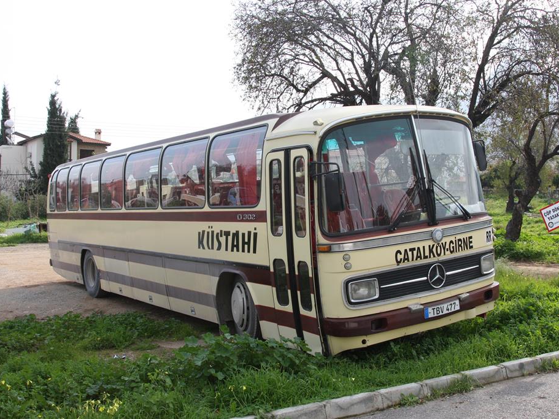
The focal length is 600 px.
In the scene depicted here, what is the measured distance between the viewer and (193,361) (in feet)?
19.2

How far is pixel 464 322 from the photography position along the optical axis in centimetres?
764

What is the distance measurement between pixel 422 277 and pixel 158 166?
216 inches

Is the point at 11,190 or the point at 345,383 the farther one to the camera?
the point at 11,190

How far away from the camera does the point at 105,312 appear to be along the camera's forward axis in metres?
11.8

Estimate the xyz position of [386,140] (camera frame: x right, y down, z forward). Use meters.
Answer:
(1.22, -0.78, 6.78)

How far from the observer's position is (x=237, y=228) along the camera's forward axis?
316 inches

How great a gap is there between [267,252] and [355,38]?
11939 mm

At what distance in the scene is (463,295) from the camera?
697cm

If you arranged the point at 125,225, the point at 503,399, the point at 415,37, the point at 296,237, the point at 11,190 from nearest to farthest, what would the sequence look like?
1. the point at 503,399
2. the point at 296,237
3. the point at 125,225
4. the point at 415,37
5. the point at 11,190

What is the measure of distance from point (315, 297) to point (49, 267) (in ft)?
48.3

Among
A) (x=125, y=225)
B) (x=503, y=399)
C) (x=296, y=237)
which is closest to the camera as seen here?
(x=503, y=399)

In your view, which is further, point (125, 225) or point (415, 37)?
point (415, 37)

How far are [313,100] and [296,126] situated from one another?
12.3 meters

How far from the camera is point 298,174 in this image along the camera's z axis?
681cm

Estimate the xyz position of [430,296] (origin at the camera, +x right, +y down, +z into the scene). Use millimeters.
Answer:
(1695, 979, 6706)

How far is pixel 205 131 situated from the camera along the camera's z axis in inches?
369

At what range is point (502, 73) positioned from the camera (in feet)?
54.6

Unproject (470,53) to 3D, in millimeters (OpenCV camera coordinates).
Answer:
(5240, -4296, 16373)

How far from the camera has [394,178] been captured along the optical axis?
669cm

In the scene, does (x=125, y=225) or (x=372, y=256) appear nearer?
(x=372, y=256)

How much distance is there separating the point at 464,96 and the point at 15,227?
27.3m

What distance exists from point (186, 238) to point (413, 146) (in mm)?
4087
